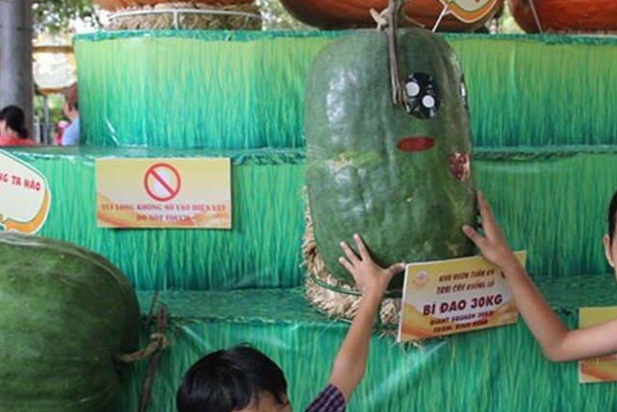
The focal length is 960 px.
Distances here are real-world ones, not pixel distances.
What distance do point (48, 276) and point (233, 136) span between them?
88 centimetres

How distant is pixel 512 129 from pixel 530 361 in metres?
0.78

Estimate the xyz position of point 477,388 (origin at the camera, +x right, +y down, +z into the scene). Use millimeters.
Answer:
(347, 375, 1962)

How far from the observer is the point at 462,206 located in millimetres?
1899

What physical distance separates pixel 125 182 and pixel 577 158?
1079 millimetres

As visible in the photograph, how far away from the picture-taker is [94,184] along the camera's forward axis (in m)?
2.32

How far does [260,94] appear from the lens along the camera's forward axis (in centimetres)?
249

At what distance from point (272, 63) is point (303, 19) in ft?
1.74

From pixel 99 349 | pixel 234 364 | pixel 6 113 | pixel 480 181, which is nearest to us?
pixel 234 364

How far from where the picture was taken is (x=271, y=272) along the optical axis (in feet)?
7.57

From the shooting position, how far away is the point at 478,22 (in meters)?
2.52

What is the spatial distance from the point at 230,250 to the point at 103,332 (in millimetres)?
598

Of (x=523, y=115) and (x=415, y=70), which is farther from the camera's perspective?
(x=523, y=115)

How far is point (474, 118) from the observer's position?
2517 mm

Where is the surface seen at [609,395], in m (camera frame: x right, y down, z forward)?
(0.64, 0.40, 2.02)

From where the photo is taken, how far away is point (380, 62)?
1874 millimetres

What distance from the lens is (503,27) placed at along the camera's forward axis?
12.5 metres

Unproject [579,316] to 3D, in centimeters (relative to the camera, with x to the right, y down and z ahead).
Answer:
(56, 23, 196)

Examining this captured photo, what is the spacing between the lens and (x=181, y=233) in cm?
229

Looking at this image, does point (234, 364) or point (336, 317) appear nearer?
point (234, 364)

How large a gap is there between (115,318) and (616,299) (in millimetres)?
1057

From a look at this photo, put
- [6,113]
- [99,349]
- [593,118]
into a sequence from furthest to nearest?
[6,113] > [593,118] > [99,349]

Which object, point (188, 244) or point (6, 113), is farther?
point (6, 113)
